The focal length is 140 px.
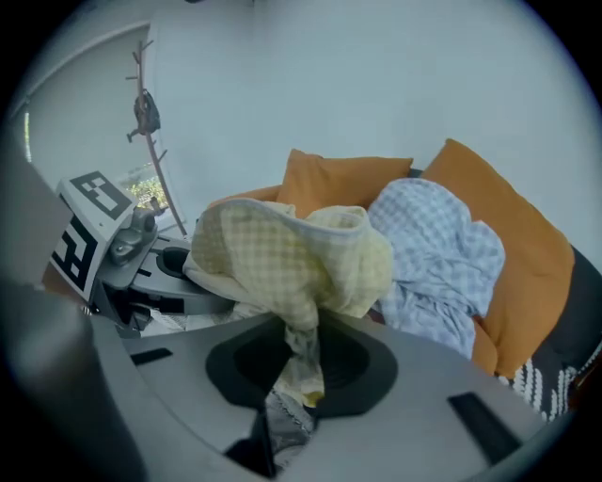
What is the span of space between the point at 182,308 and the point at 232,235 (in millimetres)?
78

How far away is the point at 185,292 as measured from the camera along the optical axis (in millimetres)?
94

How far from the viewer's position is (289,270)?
8.8 centimetres

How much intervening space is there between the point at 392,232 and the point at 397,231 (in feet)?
0.03

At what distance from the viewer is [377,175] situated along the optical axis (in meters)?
0.39

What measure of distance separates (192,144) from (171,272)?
1.44 meters

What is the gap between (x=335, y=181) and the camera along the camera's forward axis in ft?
1.48

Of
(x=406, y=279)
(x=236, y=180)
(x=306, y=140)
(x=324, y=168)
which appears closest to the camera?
(x=406, y=279)

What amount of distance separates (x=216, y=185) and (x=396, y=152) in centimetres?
137.5

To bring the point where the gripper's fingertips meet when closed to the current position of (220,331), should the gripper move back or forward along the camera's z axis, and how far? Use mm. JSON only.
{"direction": "back", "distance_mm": 46}

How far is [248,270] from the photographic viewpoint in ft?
0.30

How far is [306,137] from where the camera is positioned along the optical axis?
0.78 m

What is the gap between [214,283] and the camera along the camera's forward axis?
109 millimetres

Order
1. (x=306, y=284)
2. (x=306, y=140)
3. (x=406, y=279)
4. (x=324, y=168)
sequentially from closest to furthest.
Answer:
1. (x=306, y=284)
2. (x=406, y=279)
3. (x=324, y=168)
4. (x=306, y=140)

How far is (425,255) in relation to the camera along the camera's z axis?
0.18 metres

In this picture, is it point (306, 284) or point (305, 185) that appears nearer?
point (306, 284)

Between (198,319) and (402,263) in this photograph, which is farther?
(402,263)

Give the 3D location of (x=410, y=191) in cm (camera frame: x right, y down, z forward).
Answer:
(22.1, -10.1, 24.3)

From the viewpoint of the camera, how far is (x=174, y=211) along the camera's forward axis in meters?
0.73

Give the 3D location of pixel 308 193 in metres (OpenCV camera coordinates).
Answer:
(0.020, -0.179, 0.522)

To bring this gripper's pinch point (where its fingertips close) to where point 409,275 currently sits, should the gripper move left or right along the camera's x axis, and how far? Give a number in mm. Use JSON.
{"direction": "right", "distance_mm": 174}

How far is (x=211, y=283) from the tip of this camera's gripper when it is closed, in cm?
7.6

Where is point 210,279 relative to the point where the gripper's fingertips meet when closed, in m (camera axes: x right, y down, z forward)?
(-0.075, -0.019, 0.004)

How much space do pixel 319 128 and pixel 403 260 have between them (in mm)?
814

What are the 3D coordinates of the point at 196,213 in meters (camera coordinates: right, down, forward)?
(-1.016, -0.264, 1.159)

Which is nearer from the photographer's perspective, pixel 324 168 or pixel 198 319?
pixel 198 319

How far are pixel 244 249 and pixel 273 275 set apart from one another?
0.086 ft
